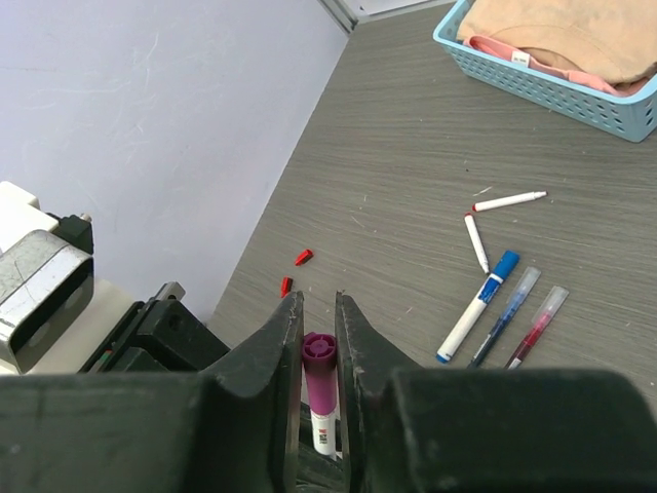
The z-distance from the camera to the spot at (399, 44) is 71.7 cm.
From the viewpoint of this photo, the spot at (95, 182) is 65.4 cm away.
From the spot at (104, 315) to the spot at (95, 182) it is 55.8 cm.
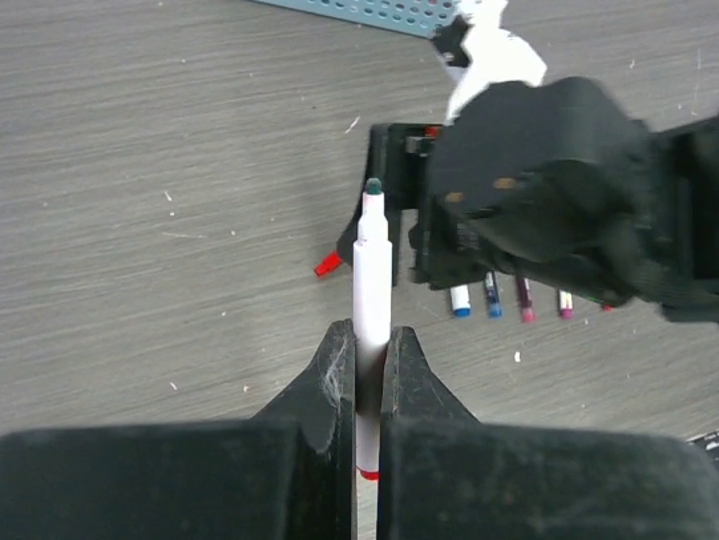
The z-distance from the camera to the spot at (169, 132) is 48.4 cm.
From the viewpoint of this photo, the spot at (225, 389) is 42.3 cm away.
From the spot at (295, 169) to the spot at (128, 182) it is 14.8 cm.
